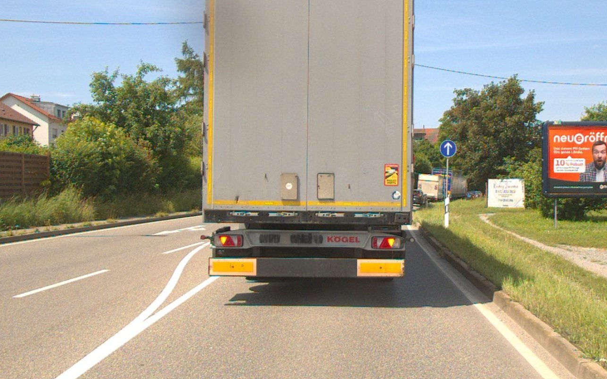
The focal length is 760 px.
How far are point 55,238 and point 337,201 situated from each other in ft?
39.2

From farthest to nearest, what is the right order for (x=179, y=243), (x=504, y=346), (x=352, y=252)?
(x=179, y=243)
(x=352, y=252)
(x=504, y=346)

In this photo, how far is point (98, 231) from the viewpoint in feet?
72.3

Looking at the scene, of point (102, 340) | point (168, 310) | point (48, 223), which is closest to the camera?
point (102, 340)

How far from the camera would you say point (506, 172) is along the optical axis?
5187 cm

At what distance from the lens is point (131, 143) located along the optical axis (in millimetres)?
30150

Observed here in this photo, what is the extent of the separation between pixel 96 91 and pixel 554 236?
68.1ft

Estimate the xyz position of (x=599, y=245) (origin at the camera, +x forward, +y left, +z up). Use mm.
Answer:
(24034, -9556, -1747)

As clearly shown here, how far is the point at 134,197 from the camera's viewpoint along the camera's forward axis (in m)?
30.7

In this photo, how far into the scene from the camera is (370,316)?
8.72 meters

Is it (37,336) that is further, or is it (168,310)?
(168,310)

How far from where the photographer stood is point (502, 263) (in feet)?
40.3

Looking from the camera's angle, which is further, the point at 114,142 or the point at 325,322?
the point at 114,142

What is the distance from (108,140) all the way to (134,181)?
142 inches

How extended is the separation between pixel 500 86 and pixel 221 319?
1839 inches

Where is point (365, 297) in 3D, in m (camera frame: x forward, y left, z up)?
(9.89, -0.80, -1.34)

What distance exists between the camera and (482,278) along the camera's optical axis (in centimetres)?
1100

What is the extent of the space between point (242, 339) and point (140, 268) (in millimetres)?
6392

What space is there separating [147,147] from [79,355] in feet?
90.5

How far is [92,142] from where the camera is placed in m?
27.3

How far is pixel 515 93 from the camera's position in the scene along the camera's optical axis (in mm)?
52462

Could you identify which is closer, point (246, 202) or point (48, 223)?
point (246, 202)

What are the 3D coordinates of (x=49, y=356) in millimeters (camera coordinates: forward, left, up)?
(6737, 2184, -1372)
